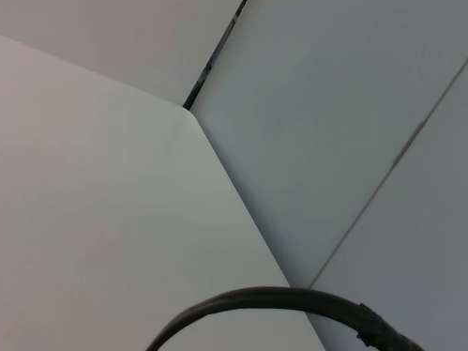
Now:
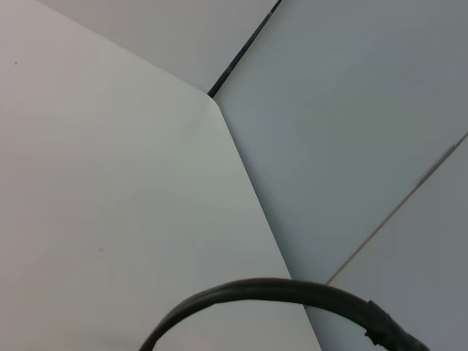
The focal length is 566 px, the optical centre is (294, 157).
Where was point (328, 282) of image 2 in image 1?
[317, 278]
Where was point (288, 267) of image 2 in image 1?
[279, 264]
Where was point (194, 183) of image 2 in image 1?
[176, 194]
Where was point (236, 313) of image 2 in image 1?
[228, 316]
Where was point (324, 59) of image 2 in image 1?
[291, 57]
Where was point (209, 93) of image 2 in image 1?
[185, 105]
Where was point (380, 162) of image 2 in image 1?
[355, 150]
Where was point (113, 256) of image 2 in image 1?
[96, 274]
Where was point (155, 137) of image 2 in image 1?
[132, 154]
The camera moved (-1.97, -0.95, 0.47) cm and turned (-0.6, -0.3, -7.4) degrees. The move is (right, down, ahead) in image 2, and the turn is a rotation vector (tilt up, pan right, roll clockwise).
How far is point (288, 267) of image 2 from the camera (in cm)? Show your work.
In image 1: (279, 264)
Lens distortion: small
Without the rotation = (279, 264) rotated by (0.6, 0.3, 7.4) degrees = (269, 255)
Parallax in x = 269 − 288 = -19 px
Pixels from centre = 269 − 294 = -25 px
Depth = (focal length × move right − pixels from centre × move ahead) ÷ parallax = (566 × (-1.97) − (-25) × 0.47) ÷ (-19) = (-1115.02 − (-11.75)) ÷ (-19) = -1103.27 ÷ (-19) = 58.1 cm
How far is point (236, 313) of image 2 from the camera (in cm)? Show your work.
In image 1: (228, 316)
Lens distortion: small
Without the rotation = (228, 316) rotated by (0.6, 0.3, 7.4) degrees = (212, 300)
Parallax in x = 212 − 236 = -24 px
Pixels from centre = 212 − 294 = -82 px
Depth = (focal length × move right − pixels from centre × move ahead) ÷ parallax = (566 × (-1.97) − (-82) × 0.47) ÷ (-24) = (-1115.02 − (-38.54)) ÷ (-24) = -1076.48 ÷ (-24) = 44.9 cm
